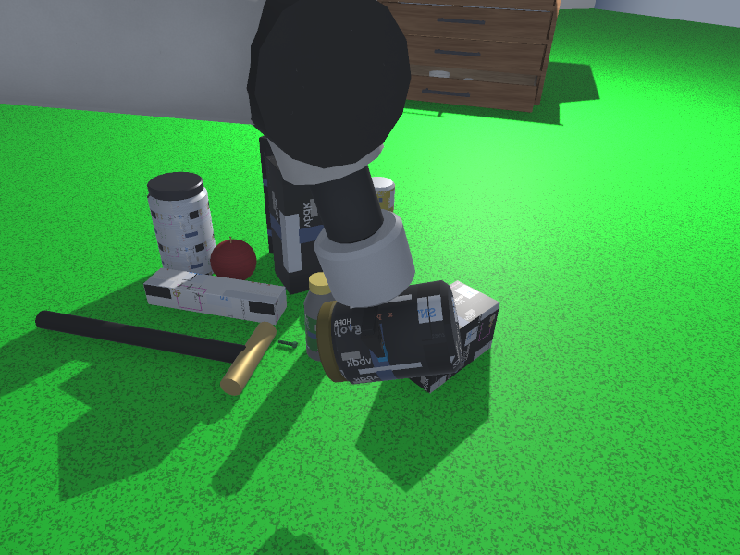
Given the point at (472, 320) and the jar near (405, 337), the farther one from the lens is the point at (472, 320).
Looking through the camera, the box near (216, 295) is about 70.8cm away.
The 3D distance between the point at (242, 376) and the box near (216, 295) comes to 15.6cm.
The hammer near (172, 343) has a depth from the camera of 64.4cm.
The picture puts the point at (170, 45) at a depth of 27.0cm.
When the point at (329, 278) and the point at (242, 376) are compared by camera distance, the farther is the point at (242, 376).
